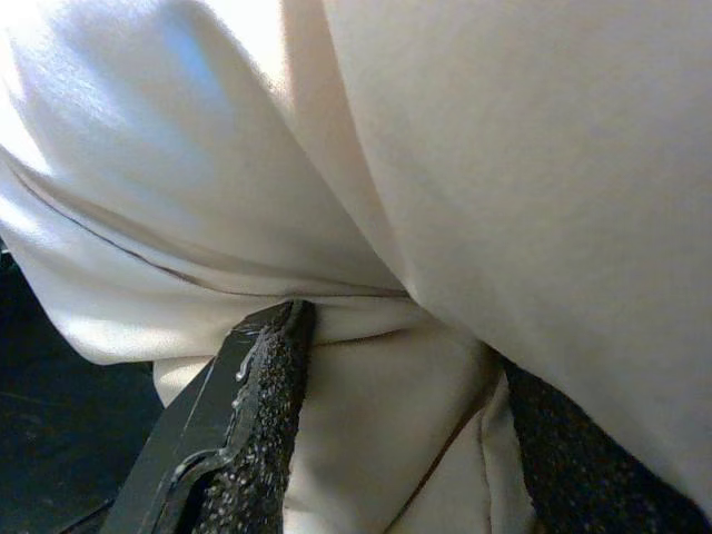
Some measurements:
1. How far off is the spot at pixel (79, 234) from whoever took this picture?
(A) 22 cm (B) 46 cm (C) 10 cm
(C)
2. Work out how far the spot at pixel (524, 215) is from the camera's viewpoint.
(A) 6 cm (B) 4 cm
(A)
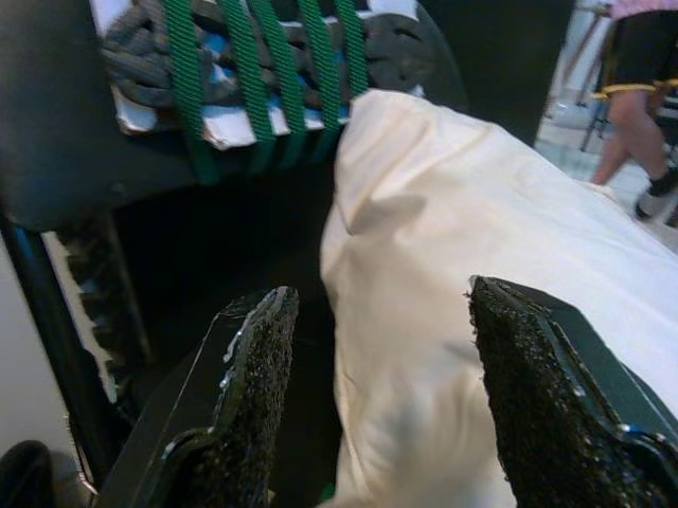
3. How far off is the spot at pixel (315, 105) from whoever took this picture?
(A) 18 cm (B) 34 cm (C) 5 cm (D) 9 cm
(B)
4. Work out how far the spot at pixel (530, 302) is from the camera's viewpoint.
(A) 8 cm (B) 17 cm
(A)
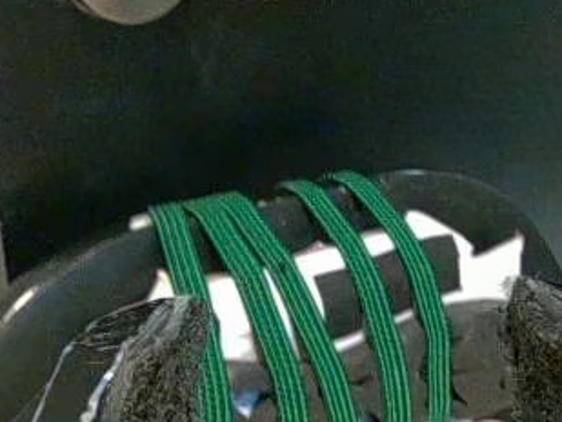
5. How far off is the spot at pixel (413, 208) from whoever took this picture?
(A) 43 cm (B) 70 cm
(A)
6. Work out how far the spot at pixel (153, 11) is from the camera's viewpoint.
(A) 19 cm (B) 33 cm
(B)
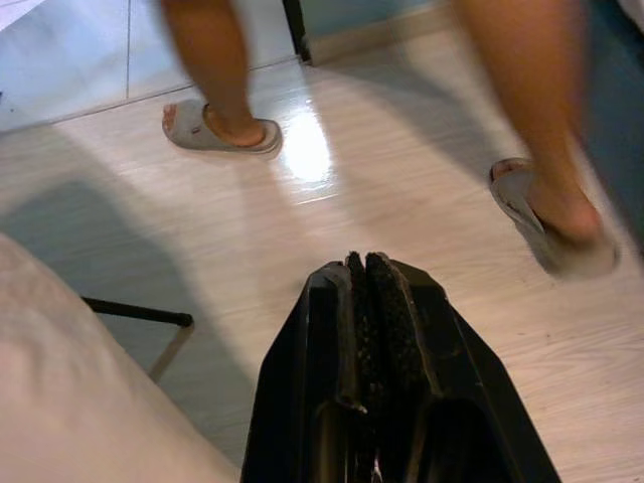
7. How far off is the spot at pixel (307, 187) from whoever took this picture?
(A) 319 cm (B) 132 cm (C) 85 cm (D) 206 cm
(C)
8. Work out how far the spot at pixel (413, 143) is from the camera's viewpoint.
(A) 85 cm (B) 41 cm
(A)
